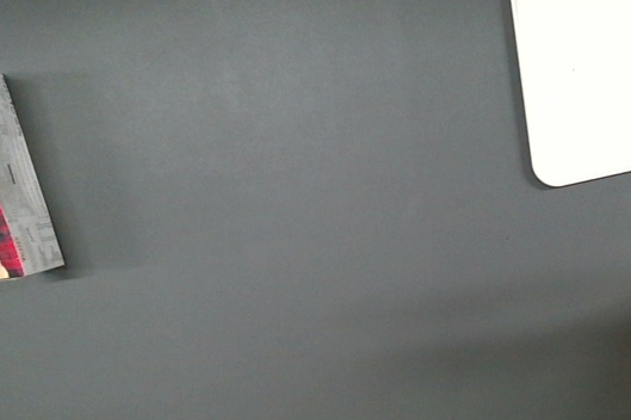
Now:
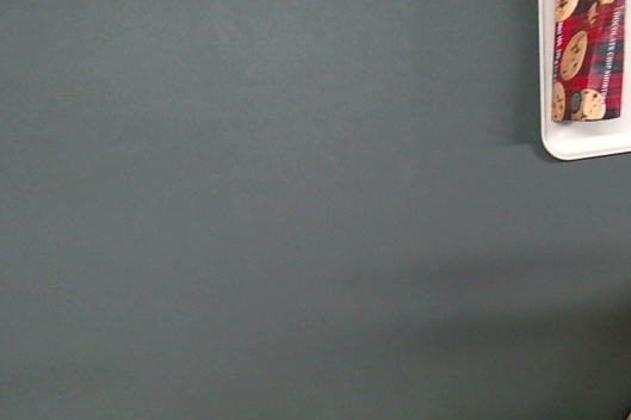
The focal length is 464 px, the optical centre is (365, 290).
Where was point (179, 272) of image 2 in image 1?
[198, 320]
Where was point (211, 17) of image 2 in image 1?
[220, 83]
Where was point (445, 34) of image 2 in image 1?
[435, 81]
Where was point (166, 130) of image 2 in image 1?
[181, 187]
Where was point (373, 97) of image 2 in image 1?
[373, 143]
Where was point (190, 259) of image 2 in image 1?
[208, 306]
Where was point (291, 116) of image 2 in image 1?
[298, 165]
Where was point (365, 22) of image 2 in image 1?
[361, 76]
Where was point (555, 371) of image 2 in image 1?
[568, 388]
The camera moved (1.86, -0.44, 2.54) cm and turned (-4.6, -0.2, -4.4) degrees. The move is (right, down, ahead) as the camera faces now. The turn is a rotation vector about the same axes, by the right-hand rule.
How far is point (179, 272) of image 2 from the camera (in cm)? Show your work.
Match in image 1: (198, 320)
Lens distortion: small
Corrected for the turn = (198, 320) rotated by (4.6, 0.2, 4.4) degrees = (200, 270)
Parallax in x = 200 - 179 = 21 px
Pixels from centre = 200 - 365 = -165 px
Depth = (focal length × move right - pixels from centre × move ahead) / parallax = (464 × 1.86 - (-165) × 2.54) / 21 = (863.04 - (-419.1)) / 21 = 1282.14 / 21 = 61.1 cm
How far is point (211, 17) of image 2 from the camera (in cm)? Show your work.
Match in image 1: (220, 83)
Lens distortion: small
Corrected for the turn = (220, 83) rotated by (4.6, 0.2, 4.4) degrees = (234, 26)
Parallax in x = 234 - 211 = 23 px
Pixels from centre = 234 - 365 = -131 px
Depth = (focal length × move right - pixels from centre × move ahead) / parallax = (464 × 1.86 - (-131) × 2.54) / 23 = (863.04 - (-332.74)) / 23 = 1195.78 / 23 = 52.0 cm
